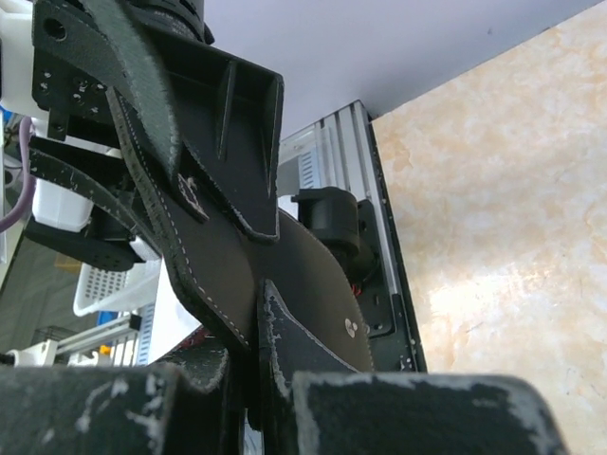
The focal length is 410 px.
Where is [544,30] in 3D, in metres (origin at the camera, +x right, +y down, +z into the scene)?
(0.352, -0.289, 0.633)

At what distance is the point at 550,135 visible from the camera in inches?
19.93

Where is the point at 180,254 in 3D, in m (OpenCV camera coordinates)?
(-0.031, 0.007, 0.101)

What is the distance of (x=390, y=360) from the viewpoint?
48.6 cm

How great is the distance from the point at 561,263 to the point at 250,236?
0.408 m

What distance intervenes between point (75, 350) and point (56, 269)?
2.715m

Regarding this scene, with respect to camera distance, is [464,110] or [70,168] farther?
[464,110]

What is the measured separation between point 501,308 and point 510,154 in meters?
0.194

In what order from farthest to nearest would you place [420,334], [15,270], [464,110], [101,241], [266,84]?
[15,270] > [464,110] > [420,334] > [101,241] > [266,84]

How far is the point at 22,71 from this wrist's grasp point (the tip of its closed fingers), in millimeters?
149

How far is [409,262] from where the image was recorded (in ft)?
1.750

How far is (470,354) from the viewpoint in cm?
44.4

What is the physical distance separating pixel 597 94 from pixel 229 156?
0.515 meters

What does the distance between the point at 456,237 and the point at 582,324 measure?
154 millimetres

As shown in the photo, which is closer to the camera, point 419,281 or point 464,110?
point 419,281

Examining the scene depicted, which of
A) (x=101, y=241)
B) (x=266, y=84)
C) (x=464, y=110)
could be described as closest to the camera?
(x=266, y=84)

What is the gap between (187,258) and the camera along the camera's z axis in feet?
0.334

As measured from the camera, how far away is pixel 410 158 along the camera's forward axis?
60.6 cm

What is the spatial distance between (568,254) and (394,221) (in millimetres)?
202

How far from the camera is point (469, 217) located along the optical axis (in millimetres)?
516

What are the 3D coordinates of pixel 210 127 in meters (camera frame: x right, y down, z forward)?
(-0.037, -0.039, 0.158)

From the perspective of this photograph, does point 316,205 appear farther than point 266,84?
Yes

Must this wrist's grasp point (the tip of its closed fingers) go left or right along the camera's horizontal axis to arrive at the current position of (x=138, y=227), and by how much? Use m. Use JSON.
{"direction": "left", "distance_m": 0.065}

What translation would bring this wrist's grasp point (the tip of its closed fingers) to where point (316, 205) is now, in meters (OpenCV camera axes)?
(0.031, -0.047, 0.319)

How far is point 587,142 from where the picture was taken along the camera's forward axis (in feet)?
1.573

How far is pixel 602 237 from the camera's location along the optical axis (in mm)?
430

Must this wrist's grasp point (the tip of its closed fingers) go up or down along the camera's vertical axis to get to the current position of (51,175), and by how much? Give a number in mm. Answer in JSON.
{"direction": "up", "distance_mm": 48}
